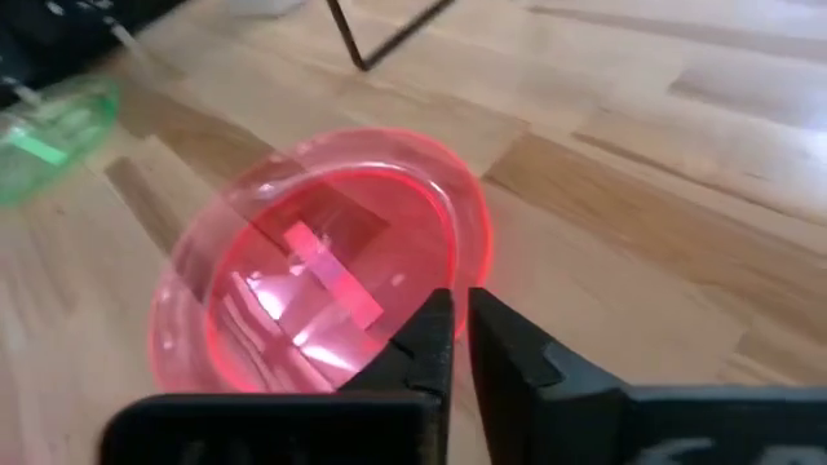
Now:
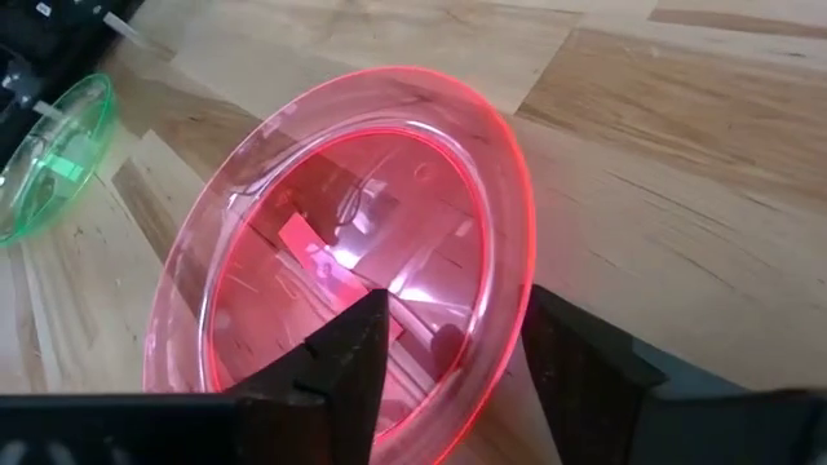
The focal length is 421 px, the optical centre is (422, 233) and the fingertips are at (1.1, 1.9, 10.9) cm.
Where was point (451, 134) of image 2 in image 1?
[437, 186]
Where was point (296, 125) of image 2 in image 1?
[309, 159]
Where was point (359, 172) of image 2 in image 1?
[359, 200]
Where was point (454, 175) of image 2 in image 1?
[434, 212]
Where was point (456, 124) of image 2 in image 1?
[442, 180]
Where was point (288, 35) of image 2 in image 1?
[303, 86]
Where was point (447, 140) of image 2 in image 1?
[434, 189]
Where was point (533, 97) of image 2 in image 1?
[494, 170]
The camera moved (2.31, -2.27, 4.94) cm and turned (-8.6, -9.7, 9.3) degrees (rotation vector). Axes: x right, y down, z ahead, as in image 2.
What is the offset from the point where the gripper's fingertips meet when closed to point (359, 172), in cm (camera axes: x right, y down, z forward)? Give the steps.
Match in image 1: (359, 200)
Lens distortion: small
Corrected for the turn = (359, 200) rotated by (8.6, 9.7, -9.3) degrees = (420, 141)
Parallax in x = 420 − 359 = 61 px
Pixels from centre = 420 − 422 = -2 px
Depth = (focal length × move right − pixels from centre × move ahead) / parallax = (421 × 2.31 − (-2) × 4.94) / 61 = (972.51 − (-9.88)) / 61 = 982.39 / 61 = 16.1 cm
Right of the camera = (x − centre x) × depth / focal length = (359 − 422) × 16.1 / 421 = -2.4 cm
Down from the camera = (y − centre y) × depth / focal length = (172 − 233) × 16.1 / 421 = -2.3 cm
From the fingertips = (right, down, depth) − fingertips = (-2.4, -2.3, 16.1) − (1.1, 1.9, 10.9) = (-3.5, -4.2, 5.2) cm
If I closed now, would that point be between the fingertips? no
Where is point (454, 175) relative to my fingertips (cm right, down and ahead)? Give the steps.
Match in image 1: (434, 212)
Lens distortion: small
Corrected for the turn = (434, 212) rotated by (8.6, 9.7, -9.3) degrees = (498, 139)
Parallax in x = 498 − 454 = 44 px
Pixels from centre = 498 − 422 = 76 px
Depth = (focal length × move right − pixels from centre × move ahead) / parallax = (421 × 2.31 − 76 × 4.94) / 44 = (972.51 − 375.44) / 44 = 597.07 / 44 = 13.6 cm
Right of the camera = (x − centre x) × depth / focal length = (454 − 422) × 13.6 / 421 = 1.0 cm
Down from the camera = (y − centre y) × depth / focal length = (175 − 233) × 13.6 / 421 = -1.9 cm
From the fingertips = (right, down, depth) − fingertips = (1.0, -1.9, 13.6) − (1.1, 1.9, 10.9) = (-0.1, -3.8, 2.7) cm
If I closed now, would that point be between the fingertips? no
